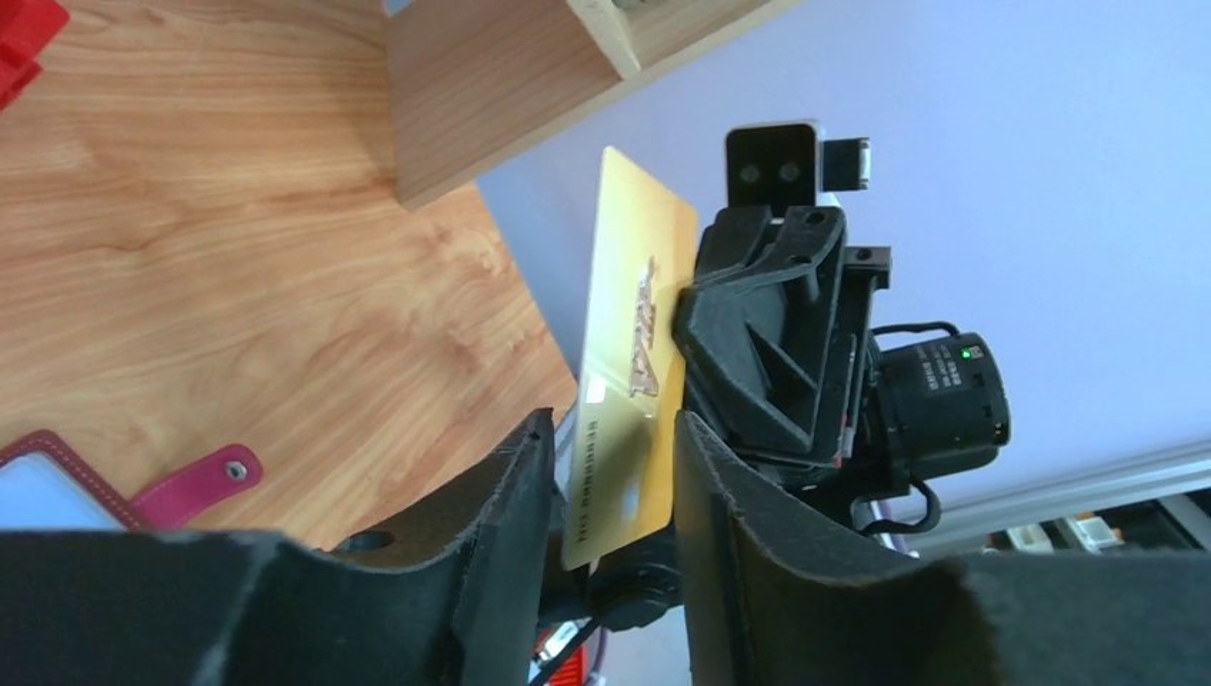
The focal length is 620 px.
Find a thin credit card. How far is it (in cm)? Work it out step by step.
Pixel: (633, 365)
Edge pixels: (615, 550), (652, 177)
Size in the image = sqrt((652 - 615)^2 + (550 - 177)^2) = 375 px
Real size: about 8.6 cm
Distance = focal length * real size / size in the image = 620 * 8.6 / 375 = 14.2 cm
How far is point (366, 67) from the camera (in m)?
0.506
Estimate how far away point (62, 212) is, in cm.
26.4
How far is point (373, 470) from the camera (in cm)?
37.1
